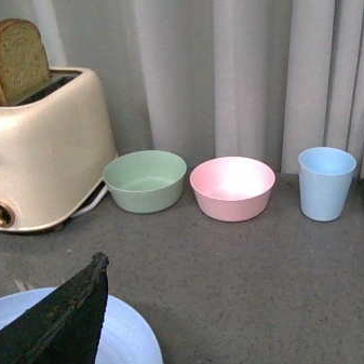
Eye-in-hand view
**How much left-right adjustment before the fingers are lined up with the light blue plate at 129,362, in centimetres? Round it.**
11 centimetres left

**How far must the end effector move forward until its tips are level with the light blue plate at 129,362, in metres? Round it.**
0.16 metres

